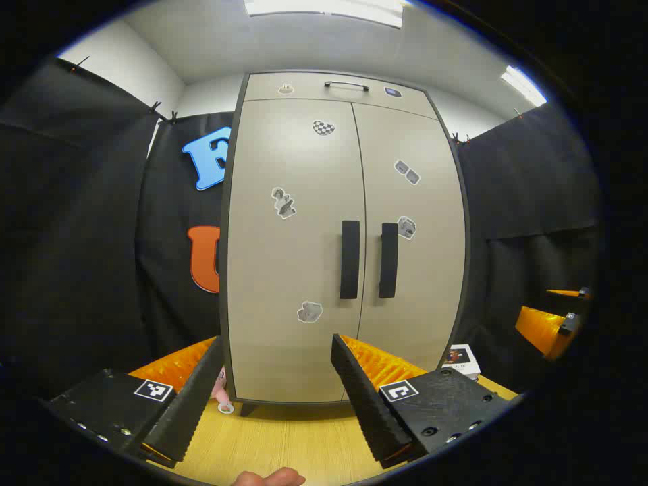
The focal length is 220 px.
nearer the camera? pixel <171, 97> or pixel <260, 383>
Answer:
pixel <260, 383>
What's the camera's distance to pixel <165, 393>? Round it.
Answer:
0.05 m
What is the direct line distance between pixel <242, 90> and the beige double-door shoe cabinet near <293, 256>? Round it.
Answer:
0.47 m
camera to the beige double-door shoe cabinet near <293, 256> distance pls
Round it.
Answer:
0.37 m
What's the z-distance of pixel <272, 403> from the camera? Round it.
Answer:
0.35 m
